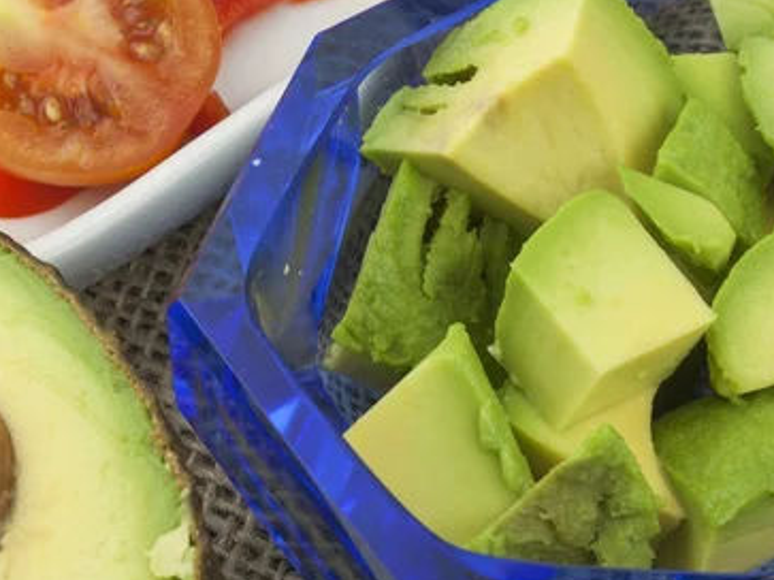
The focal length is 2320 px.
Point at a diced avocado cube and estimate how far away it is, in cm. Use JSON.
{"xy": [534, 101], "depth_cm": 22.7}
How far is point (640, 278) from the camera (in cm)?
22.2
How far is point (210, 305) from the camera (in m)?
0.227
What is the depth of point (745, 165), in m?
0.233
